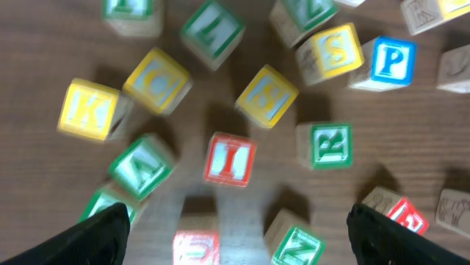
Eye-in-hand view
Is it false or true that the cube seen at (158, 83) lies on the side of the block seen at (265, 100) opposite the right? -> true
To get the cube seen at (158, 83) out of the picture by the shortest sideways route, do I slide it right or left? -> left
